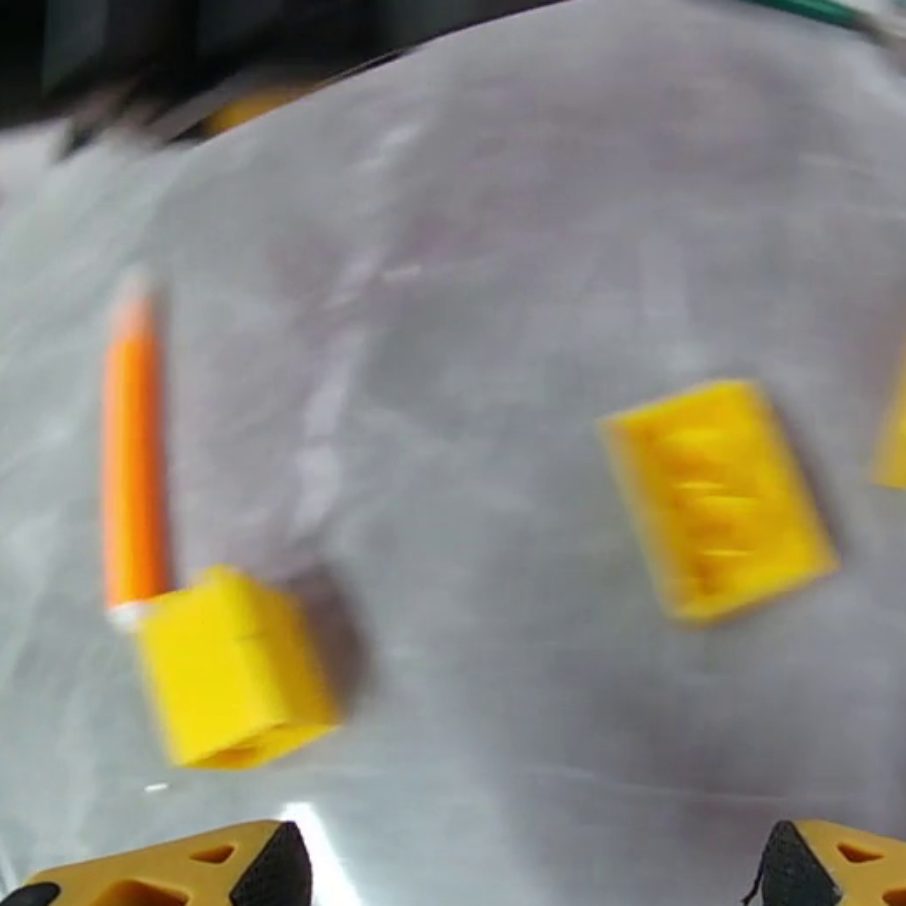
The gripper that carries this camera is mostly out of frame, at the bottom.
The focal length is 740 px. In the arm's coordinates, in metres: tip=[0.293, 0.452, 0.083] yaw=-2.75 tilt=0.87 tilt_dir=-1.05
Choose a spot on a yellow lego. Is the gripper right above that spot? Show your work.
Yellow lego: pixel (710, 480)
Where the gripper would land: (588, 827)
Gap right in the image ≈ 0.031 m
Gap up in the image ≈ 0.074 m
Image right, in the arm's axes = (cos(yaw), sin(yaw)) = (cos(-2.75), sin(-2.75)) = (-0.924, -0.382)
Image up, in the arm's axes = (-sin(yaw), cos(yaw)) = (0.382, -0.924)
Move = gap right × image right + gap up × image up = 0.031 × (-0.924, -0.382) + 0.074 × (0.382, -0.924) = (0.000, -0.080) m
Goal = tip + move = (0.293, 0.452) + (0.000, -0.080) = (0.293, 0.372) m
Length of the move = √(0.000² + (-0.080)²) = 0.080 m
Lined up (within 0.02 m)? 0.080 ≥ 0.02, so no
